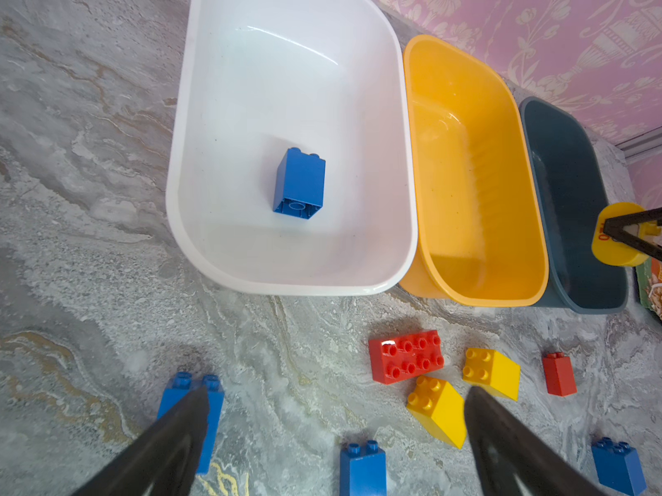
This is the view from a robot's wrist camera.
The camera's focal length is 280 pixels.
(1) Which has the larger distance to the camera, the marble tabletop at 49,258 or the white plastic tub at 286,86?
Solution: That would be the white plastic tub.
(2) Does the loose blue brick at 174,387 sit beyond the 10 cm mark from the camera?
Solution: Yes.
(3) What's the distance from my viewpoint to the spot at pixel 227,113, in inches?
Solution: That's 9.1 in.
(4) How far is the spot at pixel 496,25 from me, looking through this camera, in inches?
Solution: 15.6 in or so.
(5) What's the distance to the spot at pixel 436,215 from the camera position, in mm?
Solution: The spot at pixel 436,215 sits about 308 mm away.
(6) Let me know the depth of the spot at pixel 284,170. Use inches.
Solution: It's about 8.4 in away.
